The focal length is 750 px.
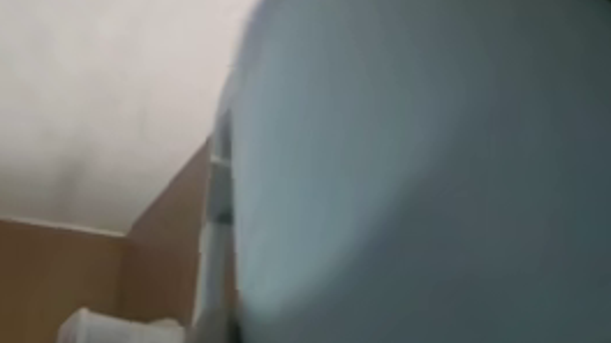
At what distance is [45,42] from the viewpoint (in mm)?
645

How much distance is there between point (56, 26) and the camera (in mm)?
614

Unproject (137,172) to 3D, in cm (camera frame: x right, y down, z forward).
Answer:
(-22.7, 0.0, 101.5)

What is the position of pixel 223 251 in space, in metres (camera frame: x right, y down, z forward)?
(-0.036, 0.034, 0.334)

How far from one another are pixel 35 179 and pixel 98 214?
201mm

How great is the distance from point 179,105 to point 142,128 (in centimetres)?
9.7

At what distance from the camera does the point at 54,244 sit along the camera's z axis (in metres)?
1.342

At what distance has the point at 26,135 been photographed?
88.9 cm

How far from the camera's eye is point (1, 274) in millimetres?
1293

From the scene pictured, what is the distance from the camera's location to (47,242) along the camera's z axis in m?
1.338

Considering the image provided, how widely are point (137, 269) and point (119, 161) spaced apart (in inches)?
10.61

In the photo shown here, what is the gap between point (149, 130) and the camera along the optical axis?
856 mm

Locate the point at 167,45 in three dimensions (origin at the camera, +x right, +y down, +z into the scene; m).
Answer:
(-0.119, -0.109, 0.638)

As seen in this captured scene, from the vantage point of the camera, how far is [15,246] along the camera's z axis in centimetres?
131.3

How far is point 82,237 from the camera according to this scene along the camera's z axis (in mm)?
1365
